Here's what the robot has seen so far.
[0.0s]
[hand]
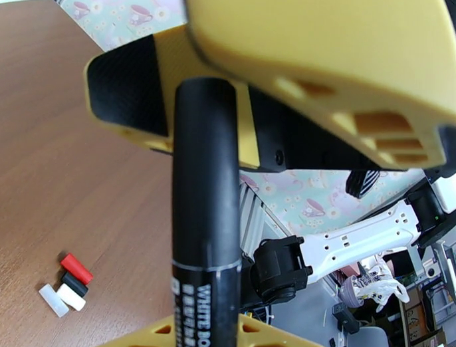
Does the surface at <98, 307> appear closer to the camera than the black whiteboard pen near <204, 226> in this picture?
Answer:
No
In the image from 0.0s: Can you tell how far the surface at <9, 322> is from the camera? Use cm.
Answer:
17.3 centimetres
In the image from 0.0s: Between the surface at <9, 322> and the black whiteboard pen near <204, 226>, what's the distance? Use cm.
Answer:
27.3 centimetres
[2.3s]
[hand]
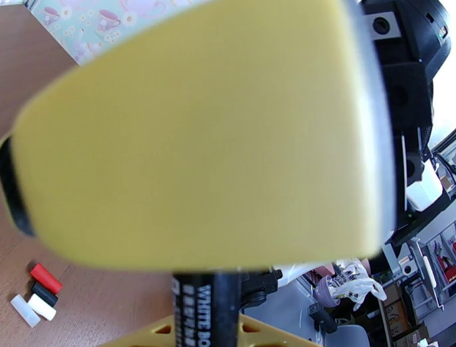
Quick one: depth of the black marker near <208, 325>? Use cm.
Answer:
5.1 centimetres
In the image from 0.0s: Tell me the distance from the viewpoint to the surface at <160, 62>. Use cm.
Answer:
7.4 centimetres
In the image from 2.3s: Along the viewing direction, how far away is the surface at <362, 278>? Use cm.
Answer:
77.3 centimetres
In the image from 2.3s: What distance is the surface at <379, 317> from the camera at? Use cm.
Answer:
241.3 centimetres
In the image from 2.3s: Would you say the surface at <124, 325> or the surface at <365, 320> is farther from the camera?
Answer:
The surface at <365, 320>
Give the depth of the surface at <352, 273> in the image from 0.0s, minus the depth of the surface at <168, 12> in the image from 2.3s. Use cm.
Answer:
34.7 centimetres
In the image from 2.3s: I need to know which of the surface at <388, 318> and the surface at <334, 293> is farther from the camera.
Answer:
The surface at <388, 318>
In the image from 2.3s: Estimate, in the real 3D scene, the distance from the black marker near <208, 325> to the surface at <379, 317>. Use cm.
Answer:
328.7 centimetres
